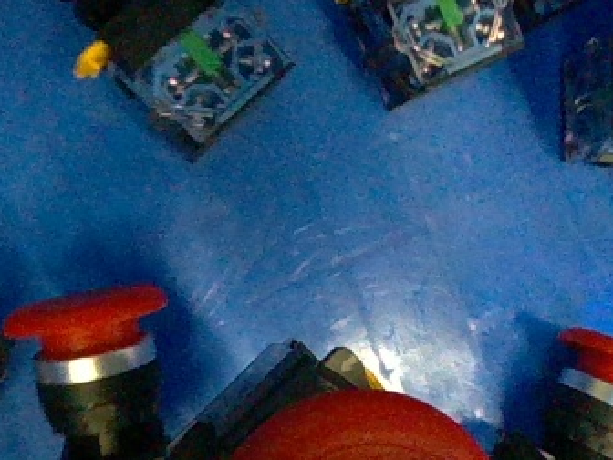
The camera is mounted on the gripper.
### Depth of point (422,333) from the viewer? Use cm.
about 21.7 cm

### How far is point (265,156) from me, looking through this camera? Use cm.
about 21.1 cm

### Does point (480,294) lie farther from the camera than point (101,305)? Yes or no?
yes

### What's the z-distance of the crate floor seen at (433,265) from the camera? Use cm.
about 22.0 cm

